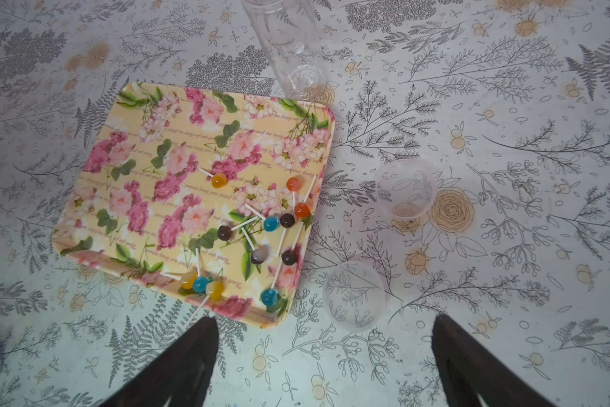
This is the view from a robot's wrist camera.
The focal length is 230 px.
- For the flowered tray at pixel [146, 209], what's the left/right correction for the gripper?
- Just about 20.8 centimeters left.
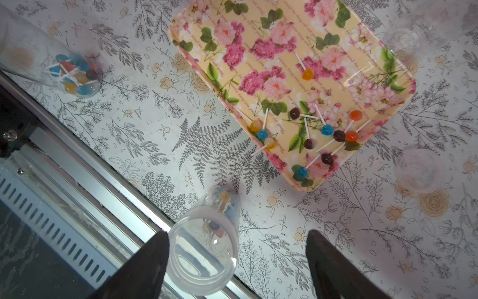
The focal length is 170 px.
- For the floral tray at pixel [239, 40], what's the left/right correction for the gripper?
- Just about 0.3 centimeters right.
